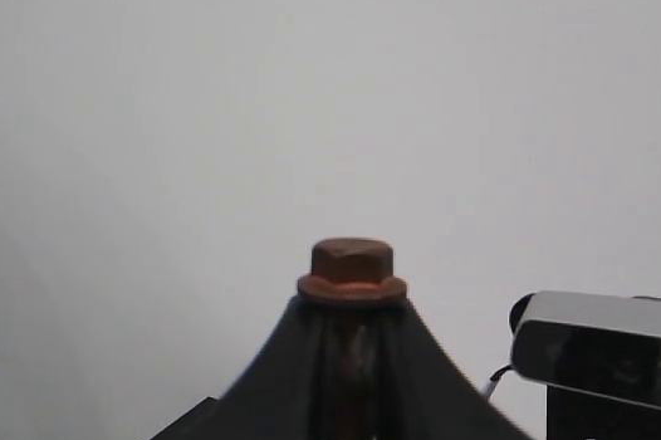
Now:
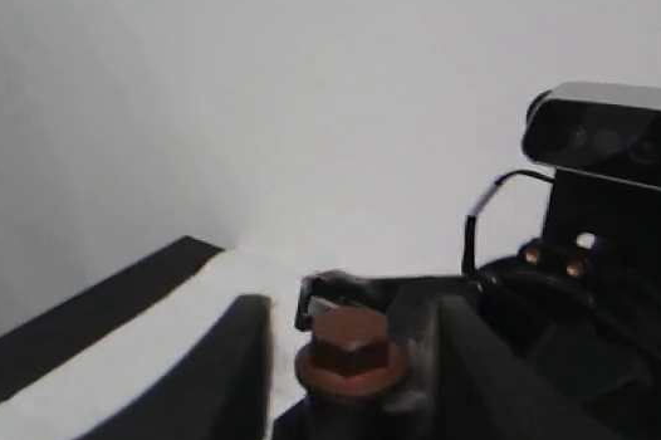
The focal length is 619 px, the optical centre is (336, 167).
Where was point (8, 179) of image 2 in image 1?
[33, 347]
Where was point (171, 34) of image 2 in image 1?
[183, 195]
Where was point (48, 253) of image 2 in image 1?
[72, 420]
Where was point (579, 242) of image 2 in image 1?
moved
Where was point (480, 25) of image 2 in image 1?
[465, 163]
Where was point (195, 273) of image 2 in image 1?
hidden
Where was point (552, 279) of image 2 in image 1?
moved
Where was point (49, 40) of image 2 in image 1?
[71, 211]
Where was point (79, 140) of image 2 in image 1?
[100, 302]
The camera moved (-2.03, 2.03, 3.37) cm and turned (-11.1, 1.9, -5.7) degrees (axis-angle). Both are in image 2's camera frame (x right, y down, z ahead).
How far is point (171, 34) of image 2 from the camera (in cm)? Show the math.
In image 1: (183, 195)
Lens distortion: small
Without the rotation = (183, 195) rotated by (11.1, -1.9, 5.7) degrees = (163, 57)
Parallax in y = 57 − 34 = 23 px
Pixels from centre = 57 − 167 = -110 px
Depth = (focal length × move down − pixels from centre × move ahead) / parallax = (619 × 2.03 − (-110) × 3.37) / 23 = (1256.57 − (-370.7)) / 23 = 1627.27 / 23 = 70.8 cm
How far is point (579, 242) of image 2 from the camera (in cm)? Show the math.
In image 1: it moved, so can't triangulate
Depth ≈ 18.9 cm
